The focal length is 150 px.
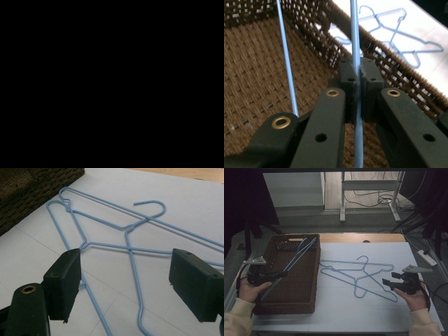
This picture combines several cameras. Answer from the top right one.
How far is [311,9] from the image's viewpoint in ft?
0.853

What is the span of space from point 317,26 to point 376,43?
0.116 metres

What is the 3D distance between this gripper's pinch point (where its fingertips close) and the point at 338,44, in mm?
159

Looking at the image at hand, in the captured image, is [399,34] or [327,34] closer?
[327,34]

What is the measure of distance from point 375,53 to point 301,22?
16.6 cm

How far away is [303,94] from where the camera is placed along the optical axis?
0.822 feet

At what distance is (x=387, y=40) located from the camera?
1.335ft

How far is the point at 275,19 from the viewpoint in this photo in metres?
0.322

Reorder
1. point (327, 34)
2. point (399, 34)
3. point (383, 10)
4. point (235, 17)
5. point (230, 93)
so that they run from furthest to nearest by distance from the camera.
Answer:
point (383, 10) → point (399, 34) → point (235, 17) → point (327, 34) → point (230, 93)

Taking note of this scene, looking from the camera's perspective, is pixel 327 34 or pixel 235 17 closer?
pixel 327 34

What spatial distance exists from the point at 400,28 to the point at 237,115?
0.472 meters

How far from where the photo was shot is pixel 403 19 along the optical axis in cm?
49.7

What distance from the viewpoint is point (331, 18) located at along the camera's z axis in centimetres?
23.7

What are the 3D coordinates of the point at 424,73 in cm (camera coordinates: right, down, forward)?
(22.8, -2.6, 37.7)

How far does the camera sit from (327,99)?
75 mm

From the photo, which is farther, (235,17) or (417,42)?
(417,42)

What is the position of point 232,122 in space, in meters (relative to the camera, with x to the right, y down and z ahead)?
(-0.134, 0.050, 0.202)

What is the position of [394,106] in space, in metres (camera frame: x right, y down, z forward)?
(0.027, 0.010, 0.068)

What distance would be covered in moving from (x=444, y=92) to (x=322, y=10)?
13.41 inches

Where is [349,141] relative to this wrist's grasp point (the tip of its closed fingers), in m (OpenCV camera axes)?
(0.010, 0.092, 0.122)

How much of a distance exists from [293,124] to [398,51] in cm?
39.1

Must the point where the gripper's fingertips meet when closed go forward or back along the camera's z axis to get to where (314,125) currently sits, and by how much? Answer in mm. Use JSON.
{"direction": "back", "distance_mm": 49}

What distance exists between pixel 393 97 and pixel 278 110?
191 mm

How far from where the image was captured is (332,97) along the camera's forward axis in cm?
7.6

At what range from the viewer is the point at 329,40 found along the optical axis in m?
0.261

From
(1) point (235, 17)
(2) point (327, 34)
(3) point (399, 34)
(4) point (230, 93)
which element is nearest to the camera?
(4) point (230, 93)

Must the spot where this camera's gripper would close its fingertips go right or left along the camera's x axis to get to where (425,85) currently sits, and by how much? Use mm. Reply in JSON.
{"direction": "right", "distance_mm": 98}
